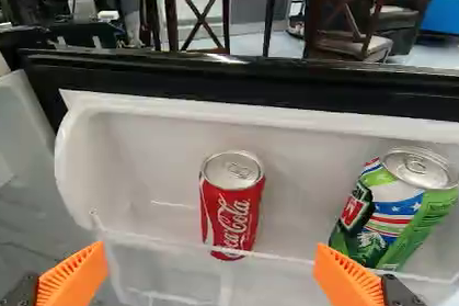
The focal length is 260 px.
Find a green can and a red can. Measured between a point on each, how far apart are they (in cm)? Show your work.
Green can: at (394, 207), depth ≈ 19.0 cm
Red can: at (232, 204), depth ≈ 21.3 cm
Difference across the image ≈ 11.6 cm
Depth difference = 21.3 − 19.0 = 2.3 cm
Straight-line distance = √(difference across the image² + depth difference²) = √(11.6² + 2.3²) = 11.8 cm
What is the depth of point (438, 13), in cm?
289.4
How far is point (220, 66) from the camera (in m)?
0.206
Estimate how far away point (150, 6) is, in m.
2.081
